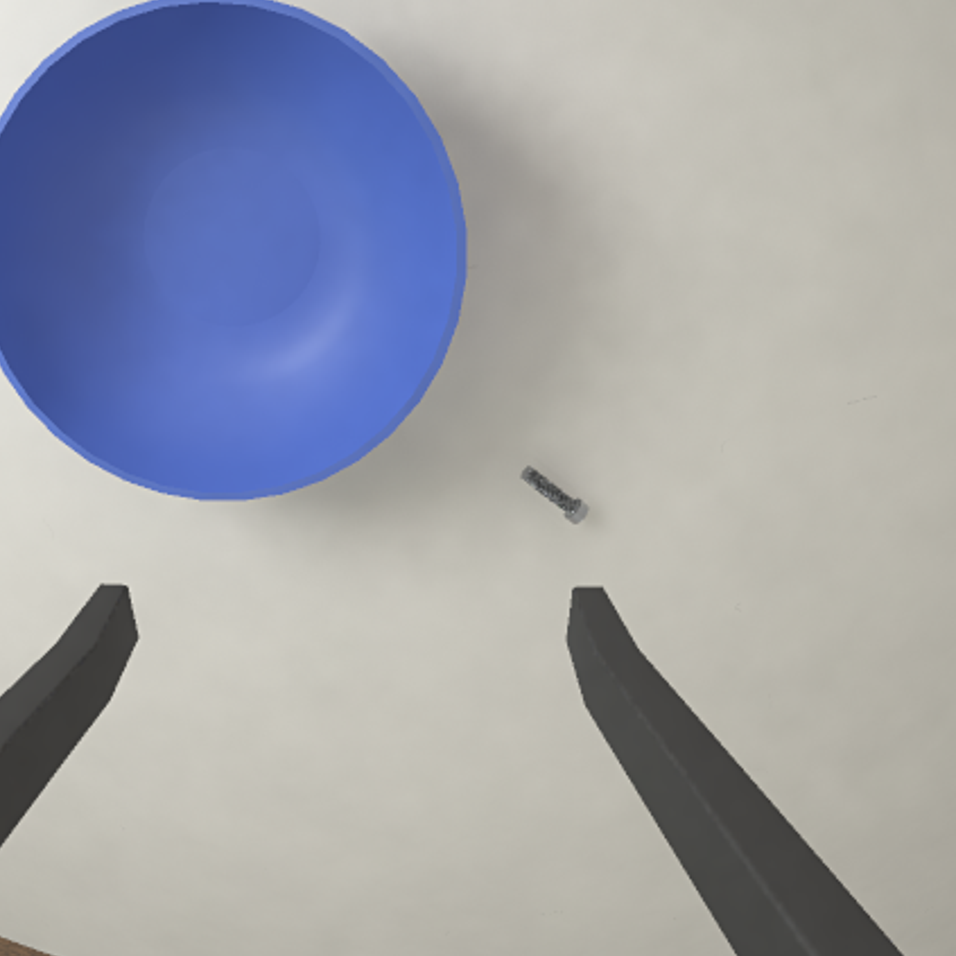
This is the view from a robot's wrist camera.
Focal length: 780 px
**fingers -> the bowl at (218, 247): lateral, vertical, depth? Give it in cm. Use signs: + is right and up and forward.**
(-5.4, 4.1, 15.3)

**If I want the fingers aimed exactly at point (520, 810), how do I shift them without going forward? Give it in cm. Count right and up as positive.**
(7.1, -24.2)

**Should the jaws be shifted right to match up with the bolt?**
Yes.

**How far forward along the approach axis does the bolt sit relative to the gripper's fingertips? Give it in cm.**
14.8

